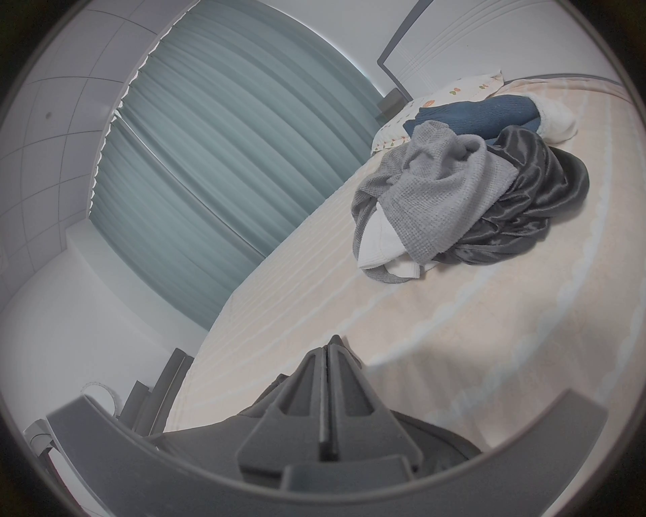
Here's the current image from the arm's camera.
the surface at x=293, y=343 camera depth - 0.294 meters
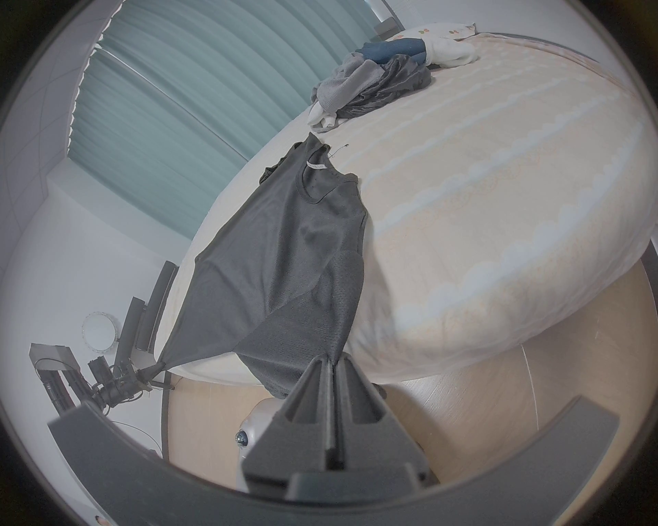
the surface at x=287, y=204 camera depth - 0.256 meters
